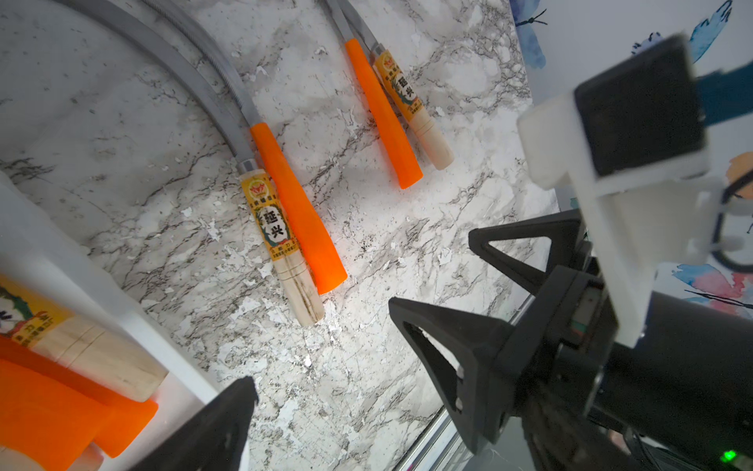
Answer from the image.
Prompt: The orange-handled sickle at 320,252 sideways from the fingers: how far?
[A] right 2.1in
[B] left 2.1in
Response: B

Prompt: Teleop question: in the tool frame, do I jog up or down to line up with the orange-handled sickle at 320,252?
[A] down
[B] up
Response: A

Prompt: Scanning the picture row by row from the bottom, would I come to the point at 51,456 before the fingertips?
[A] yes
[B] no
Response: A

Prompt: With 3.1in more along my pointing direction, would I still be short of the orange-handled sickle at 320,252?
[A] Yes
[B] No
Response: A

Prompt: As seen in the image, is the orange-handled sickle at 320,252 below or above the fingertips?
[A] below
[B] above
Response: B

